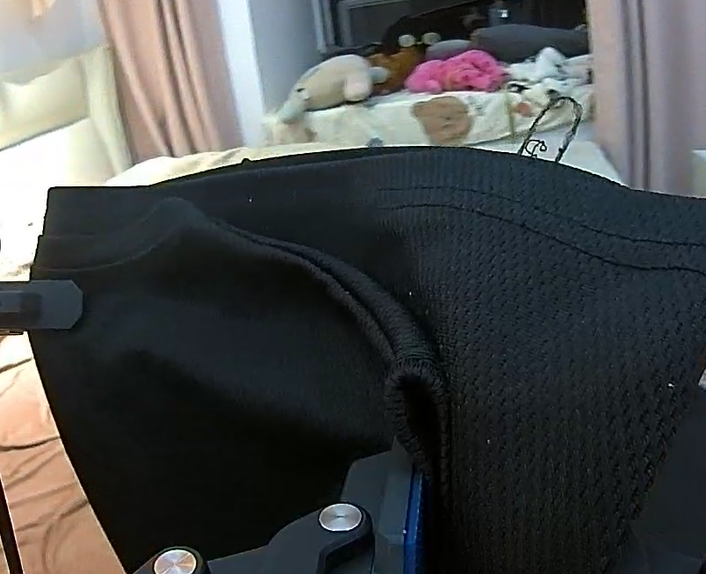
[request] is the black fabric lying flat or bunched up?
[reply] It's not flat; it's raised up with a curled fold near the gripper.
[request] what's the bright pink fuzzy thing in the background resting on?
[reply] a cream ledge cover with a bear print
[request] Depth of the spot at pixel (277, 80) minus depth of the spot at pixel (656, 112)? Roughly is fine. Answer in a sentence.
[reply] The difference in camera distance, the spot at pixel (277, 80) minus the spot at pixel (656, 112), is 0.6 m.
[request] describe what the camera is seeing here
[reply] A black textured piece of clothing fills most of the view in front of a gripper, with a bed, pink curtains and a ledge of plush toys behind it.
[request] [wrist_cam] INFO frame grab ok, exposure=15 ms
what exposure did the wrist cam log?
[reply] The logged exposure was 15 ms.
